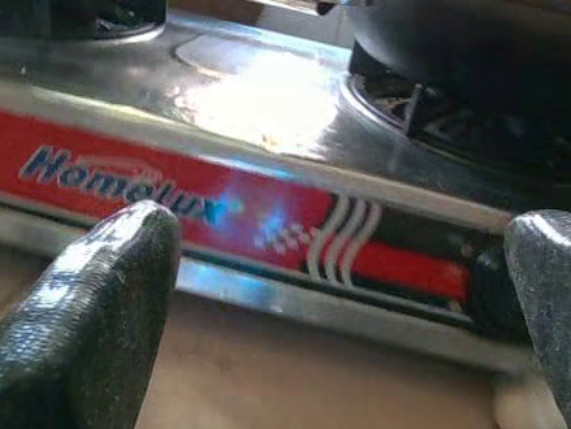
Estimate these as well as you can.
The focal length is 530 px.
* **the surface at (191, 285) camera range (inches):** 10.6
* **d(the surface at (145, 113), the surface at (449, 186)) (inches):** 6.4
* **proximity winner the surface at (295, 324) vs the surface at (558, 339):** surface at (558, 339)
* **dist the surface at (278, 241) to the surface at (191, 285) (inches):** 2.0
